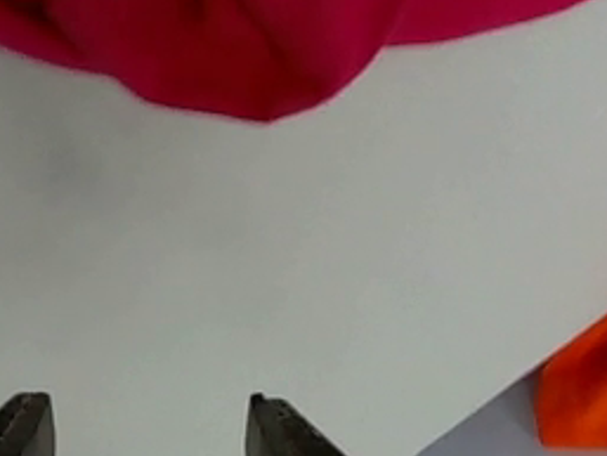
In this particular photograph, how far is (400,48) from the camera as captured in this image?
254 mm

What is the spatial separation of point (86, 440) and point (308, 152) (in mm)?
119

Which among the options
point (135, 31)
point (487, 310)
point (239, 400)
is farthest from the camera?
point (487, 310)

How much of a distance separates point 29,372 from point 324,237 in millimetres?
97

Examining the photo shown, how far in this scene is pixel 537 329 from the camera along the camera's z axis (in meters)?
0.38

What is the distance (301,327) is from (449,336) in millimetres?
71

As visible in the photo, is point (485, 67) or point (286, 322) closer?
point (485, 67)

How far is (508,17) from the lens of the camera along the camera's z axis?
25.4 centimetres

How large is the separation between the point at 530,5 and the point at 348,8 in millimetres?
100

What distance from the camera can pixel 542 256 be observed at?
1.148 feet

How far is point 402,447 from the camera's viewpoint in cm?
39.5

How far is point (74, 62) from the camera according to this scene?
179mm

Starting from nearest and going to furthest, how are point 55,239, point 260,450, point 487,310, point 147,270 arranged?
point 260,450 → point 55,239 → point 147,270 → point 487,310

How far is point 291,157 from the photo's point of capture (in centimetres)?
25.9

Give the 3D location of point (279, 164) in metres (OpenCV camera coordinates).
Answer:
(-0.007, -0.017, 0.259)

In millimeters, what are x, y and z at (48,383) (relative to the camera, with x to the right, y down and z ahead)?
(-76, 47, 269)

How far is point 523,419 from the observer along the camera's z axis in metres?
0.46

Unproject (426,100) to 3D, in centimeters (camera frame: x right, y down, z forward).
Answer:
(3.3, -3.5, 27.2)

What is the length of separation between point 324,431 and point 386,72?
0.16 metres

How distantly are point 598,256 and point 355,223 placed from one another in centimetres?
12.2

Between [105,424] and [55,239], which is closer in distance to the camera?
[55,239]

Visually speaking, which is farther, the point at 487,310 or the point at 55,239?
the point at 487,310

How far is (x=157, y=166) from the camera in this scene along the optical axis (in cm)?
23.8
